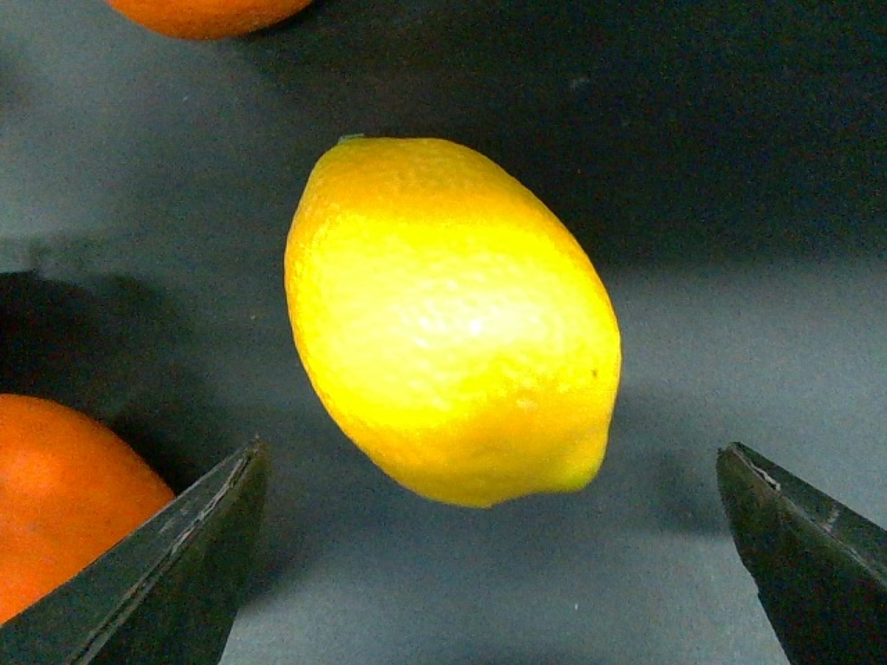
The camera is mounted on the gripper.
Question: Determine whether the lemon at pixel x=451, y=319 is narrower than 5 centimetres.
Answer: no

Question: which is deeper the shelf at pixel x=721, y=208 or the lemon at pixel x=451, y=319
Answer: the shelf

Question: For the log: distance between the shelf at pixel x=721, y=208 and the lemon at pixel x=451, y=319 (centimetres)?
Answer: 8.8 centimetres

